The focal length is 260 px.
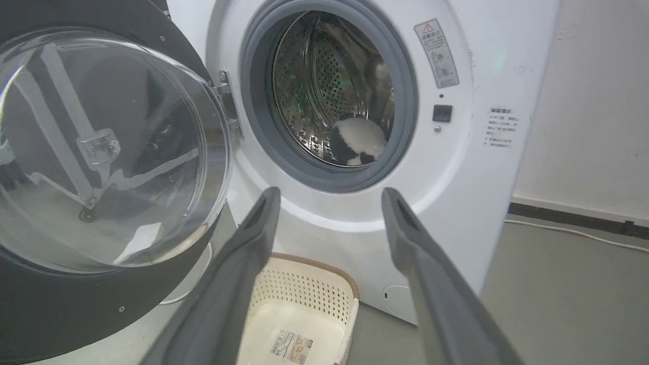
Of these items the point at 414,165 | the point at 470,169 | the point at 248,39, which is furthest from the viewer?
the point at 248,39

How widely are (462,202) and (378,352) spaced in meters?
0.389

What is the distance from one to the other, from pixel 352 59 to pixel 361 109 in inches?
5.75

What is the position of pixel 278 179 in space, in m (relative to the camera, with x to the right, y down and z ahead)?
(-0.104, -0.008, 0.576)

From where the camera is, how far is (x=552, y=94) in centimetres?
65.5

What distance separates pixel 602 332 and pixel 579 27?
69.6 cm

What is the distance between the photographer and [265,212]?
0.314 ft

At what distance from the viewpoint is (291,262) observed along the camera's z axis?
1.944ft

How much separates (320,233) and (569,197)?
0.767m

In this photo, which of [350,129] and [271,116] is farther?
[350,129]

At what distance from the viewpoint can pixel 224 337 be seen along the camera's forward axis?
60 millimetres

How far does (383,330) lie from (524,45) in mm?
584

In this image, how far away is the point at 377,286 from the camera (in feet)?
1.800

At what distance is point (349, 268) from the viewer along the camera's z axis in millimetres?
568

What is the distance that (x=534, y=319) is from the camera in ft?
1.814

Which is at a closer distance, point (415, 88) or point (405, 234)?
point (405, 234)

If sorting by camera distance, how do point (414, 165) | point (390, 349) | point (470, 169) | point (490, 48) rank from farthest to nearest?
point (390, 349), point (414, 165), point (470, 169), point (490, 48)

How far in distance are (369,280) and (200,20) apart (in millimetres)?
610

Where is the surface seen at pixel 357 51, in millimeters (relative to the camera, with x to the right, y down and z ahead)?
(93, -372, 721)

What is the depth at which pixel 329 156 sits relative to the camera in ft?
2.266

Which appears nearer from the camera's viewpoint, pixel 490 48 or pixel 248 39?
pixel 490 48

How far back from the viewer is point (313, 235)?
22.75 inches

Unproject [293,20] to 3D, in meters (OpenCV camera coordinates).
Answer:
(-0.051, -0.267, 0.414)
